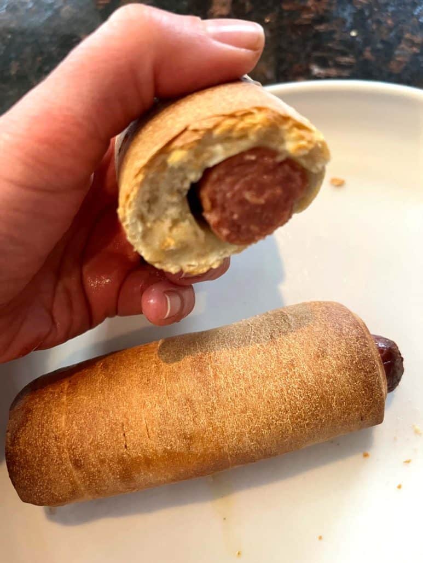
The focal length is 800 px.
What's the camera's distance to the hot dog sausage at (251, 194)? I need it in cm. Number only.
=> 18.6
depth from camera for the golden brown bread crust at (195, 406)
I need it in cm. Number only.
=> 22.6
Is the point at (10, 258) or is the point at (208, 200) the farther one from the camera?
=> point at (10, 258)
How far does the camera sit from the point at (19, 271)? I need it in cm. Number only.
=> 22.7
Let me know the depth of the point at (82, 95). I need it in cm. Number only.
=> 20.8
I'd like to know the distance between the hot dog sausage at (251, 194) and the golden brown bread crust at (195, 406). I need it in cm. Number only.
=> 7.0
